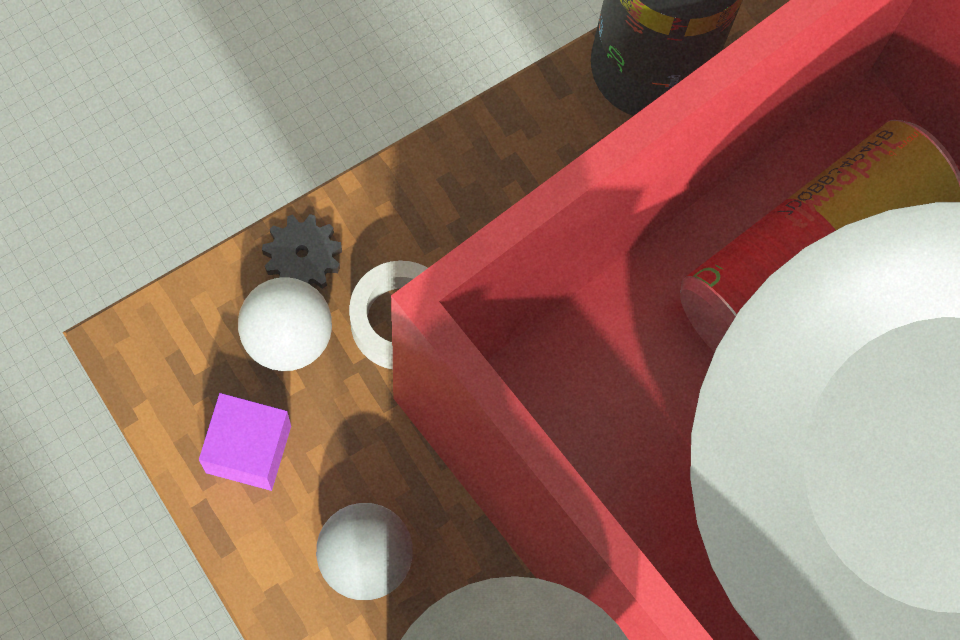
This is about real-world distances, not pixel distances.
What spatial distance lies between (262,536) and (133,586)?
0.952 meters

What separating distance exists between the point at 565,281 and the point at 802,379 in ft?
0.473

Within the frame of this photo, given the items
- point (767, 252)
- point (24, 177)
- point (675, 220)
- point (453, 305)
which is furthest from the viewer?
point (24, 177)

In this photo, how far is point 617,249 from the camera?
2.797 feet

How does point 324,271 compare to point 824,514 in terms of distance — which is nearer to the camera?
point 824,514

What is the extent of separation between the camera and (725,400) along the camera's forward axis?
72.2 centimetres

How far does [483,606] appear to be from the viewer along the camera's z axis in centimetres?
58.3

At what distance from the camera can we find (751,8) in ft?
3.015

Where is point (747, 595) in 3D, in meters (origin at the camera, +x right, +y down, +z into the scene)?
(0.104, 0.107, 0.715)

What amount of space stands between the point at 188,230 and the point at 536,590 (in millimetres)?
1302

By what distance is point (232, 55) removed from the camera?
189.9cm

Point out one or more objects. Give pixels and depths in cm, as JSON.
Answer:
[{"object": "ball", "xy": [284, 324], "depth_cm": 82.2}, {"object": "gear", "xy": [307, 242], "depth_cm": 86.9}]

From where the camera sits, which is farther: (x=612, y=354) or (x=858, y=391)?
(x=612, y=354)

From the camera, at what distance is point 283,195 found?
186.0cm

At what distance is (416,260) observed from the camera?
87.6 cm

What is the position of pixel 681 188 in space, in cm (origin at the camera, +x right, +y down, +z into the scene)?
(9.1, -5.9, 83.4)

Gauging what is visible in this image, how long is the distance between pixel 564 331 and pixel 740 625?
15.7 centimetres

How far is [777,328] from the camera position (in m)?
0.721
